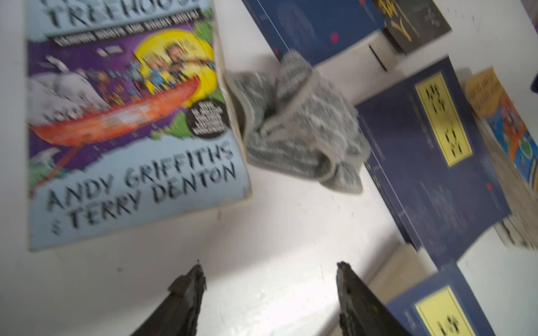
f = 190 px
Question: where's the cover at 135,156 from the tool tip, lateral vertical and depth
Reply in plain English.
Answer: You'd move 8.9 cm left, 3.6 cm up and 5.3 cm forward.

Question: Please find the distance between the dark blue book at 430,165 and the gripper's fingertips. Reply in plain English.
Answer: The dark blue book at 430,165 is 22.1 cm away.

